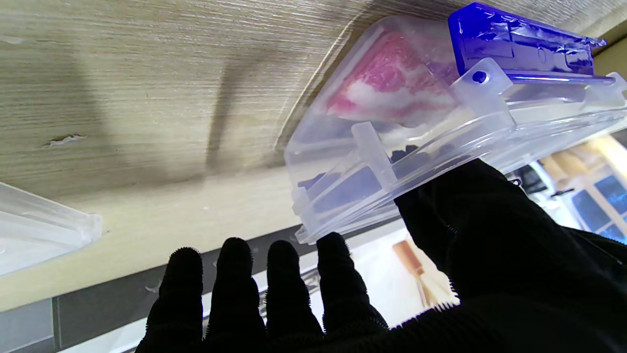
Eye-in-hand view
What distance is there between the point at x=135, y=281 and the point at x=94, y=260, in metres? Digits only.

0.156

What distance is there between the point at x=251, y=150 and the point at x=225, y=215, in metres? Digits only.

0.140

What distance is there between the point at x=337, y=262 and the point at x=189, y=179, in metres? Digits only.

0.123

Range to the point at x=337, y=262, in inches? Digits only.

4.4

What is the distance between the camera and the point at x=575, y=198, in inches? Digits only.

47.4

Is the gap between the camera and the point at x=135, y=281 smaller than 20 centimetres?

Nope

